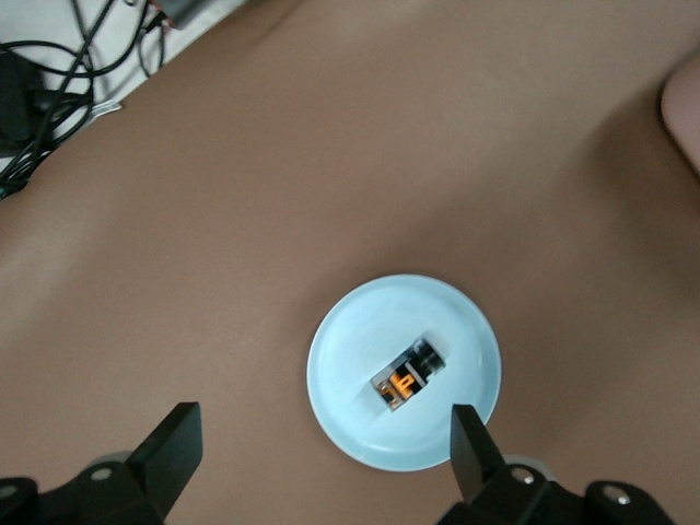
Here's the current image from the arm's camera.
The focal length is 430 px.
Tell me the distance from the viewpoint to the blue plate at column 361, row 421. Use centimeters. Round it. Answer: 41 centimeters
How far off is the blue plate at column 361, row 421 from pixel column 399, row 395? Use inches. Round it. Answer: 2 inches
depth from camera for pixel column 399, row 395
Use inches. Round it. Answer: 15 inches
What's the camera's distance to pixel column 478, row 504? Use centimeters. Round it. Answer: 9 centimeters
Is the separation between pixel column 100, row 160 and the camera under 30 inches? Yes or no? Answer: Yes
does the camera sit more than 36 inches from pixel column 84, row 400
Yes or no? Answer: No
